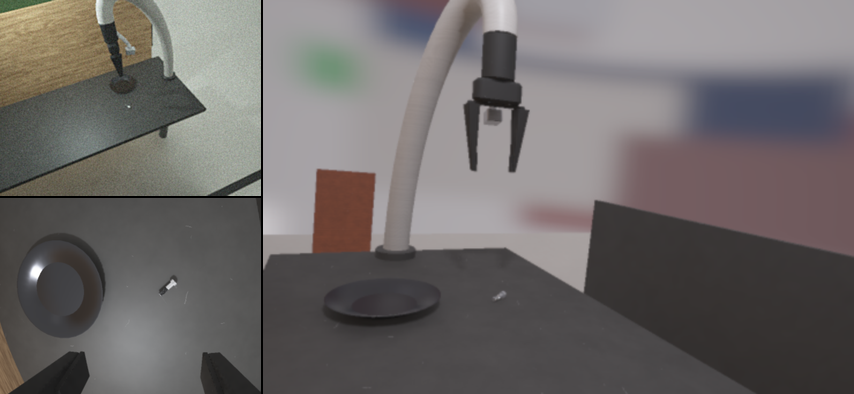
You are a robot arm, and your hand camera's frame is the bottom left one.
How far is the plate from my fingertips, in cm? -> about 27.7cm
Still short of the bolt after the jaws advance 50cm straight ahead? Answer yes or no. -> no
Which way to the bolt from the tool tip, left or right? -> right
